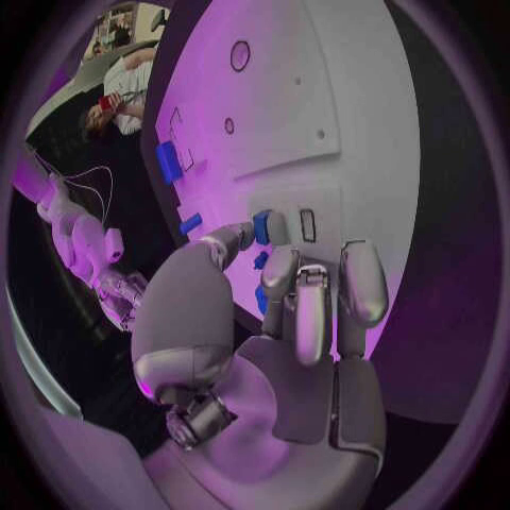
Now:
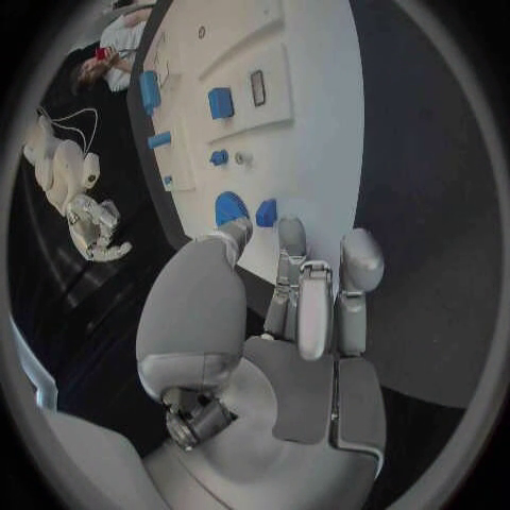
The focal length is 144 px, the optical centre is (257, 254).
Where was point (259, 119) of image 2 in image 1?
[308, 253]
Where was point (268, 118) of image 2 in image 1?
[317, 255]
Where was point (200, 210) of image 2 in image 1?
[236, 282]
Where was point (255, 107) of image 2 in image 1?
[304, 241]
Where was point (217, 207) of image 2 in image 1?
[259, 295]
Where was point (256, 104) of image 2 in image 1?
[305, 239]
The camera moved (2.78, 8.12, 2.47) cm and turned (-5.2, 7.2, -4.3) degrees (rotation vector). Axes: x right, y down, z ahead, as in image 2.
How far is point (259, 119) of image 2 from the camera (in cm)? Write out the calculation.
Match in image 1: (308, 253)
Lens distortion: too large to triangulate
Estimated depth ≈ 10.1 cm
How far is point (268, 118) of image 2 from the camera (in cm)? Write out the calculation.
Match in image 1: (317, 255)
Lens distortion: too large to triangulate
Estimated depth ≈ 9.7 cm
